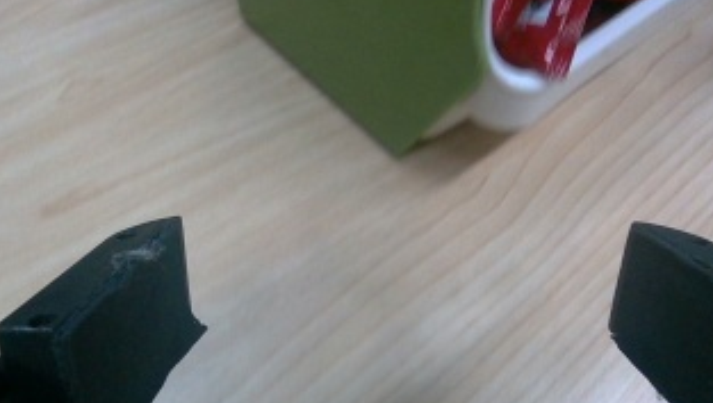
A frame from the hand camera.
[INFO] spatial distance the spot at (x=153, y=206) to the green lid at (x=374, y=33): 0.11m
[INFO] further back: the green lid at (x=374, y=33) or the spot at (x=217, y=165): the spot at (x=217, y=165)
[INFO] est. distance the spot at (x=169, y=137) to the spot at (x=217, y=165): 0.03m
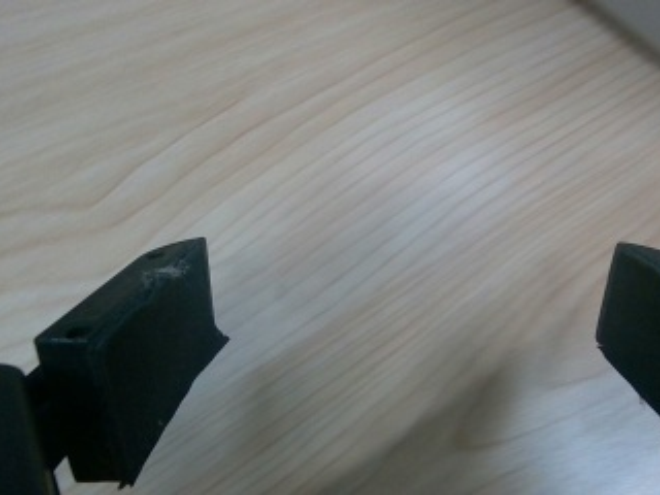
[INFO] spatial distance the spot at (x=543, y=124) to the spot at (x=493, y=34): 0.05m
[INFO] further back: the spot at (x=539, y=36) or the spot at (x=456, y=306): the spot at (x=539, y=36)
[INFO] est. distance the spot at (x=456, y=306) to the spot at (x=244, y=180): 0.08m
